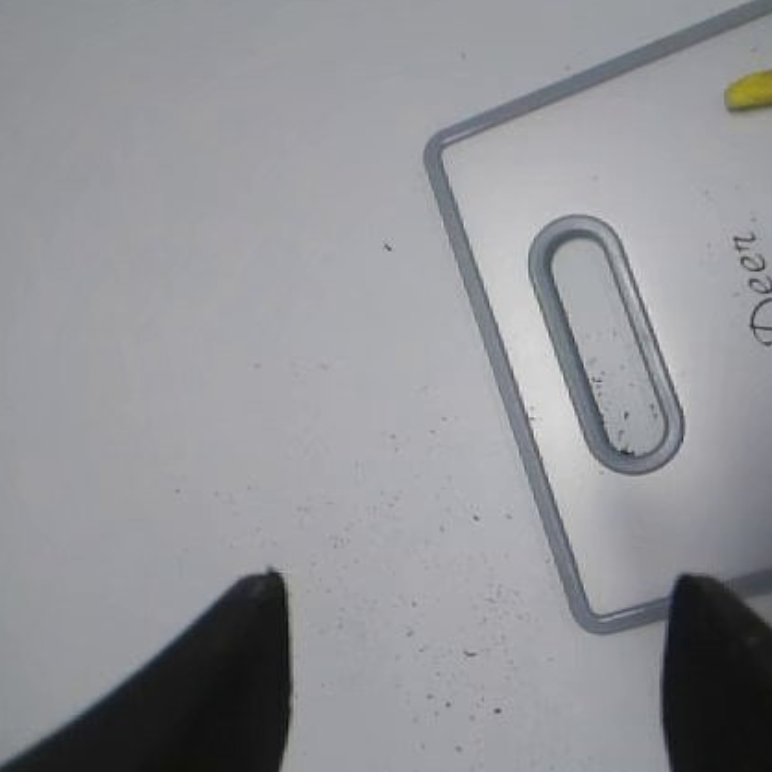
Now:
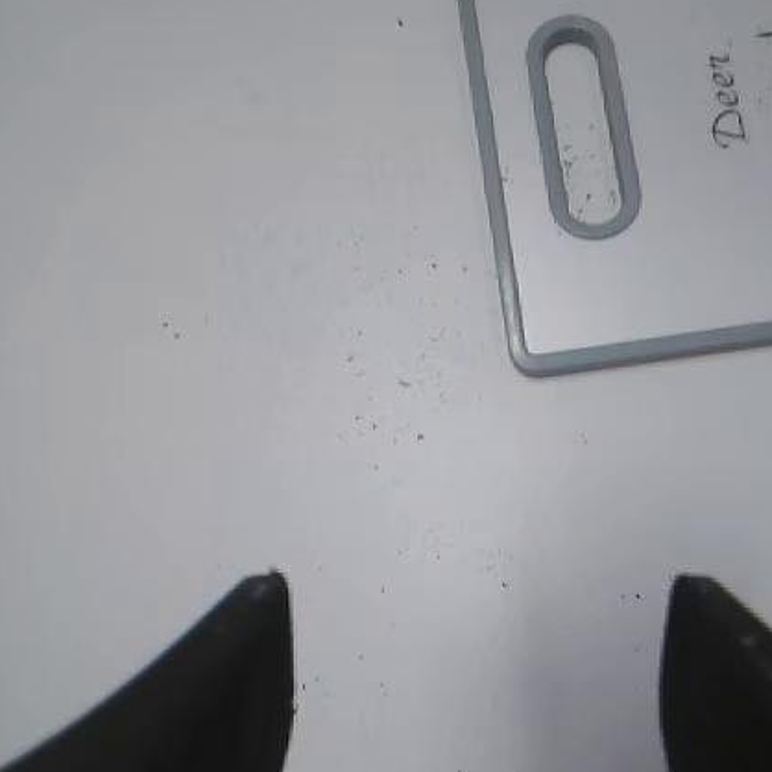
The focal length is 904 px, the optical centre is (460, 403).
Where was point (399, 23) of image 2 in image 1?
[386, 247]
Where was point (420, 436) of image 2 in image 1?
[497, 710]
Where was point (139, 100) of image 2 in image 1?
[143, 385]
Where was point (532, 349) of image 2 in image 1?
[596, 609]
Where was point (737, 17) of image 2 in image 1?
[758, 184]
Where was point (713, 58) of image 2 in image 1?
[738, 239]
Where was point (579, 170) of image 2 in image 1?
[610, 386]
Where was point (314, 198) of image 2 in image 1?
[338, 464]
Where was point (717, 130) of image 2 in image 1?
[756, 325]
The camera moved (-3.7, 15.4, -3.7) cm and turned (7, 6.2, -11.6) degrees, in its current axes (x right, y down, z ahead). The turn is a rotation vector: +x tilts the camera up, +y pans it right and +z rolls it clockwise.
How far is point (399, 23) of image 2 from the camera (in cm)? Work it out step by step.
Same point in image 1: (386, 247)
Lens distortion: small
With the camera's turn undone = (386, 247) rotated by (-7, -6.2, 11.6) degrees = (311, 336)
Parallax in y = 336 − 23 = 313 px
Pixels from centre = 336 − 403 = -67 px
Depth = (focal length × move down − pixels from centre × move ahead) / parallax = (904 × 15.4 − (-67) × (-3.7)) / 313 = (13921.6 − 247.9) / 313 = 13673.7 / 313 = 43.7 cm
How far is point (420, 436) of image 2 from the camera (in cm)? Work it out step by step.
Same point in image 1: (497, 710)
Lens distortion: small
With the camera's turn undone = (497, 710) rotated by (-7, -6.2, 11.6) degrees = (321, 832)
Parallax in y = 832 − 436 = 396 px
Pixels from centre = 832 − 403 = 429 px
Depth = (focal length × move down − pixels from centre × move ahead) / parallax = (904 × 15.4 − 429 × (-3.7)) / 396 = (13921.6 − (-1587.3)) / 396 = 15508.9 / 396 = 39.2 cm
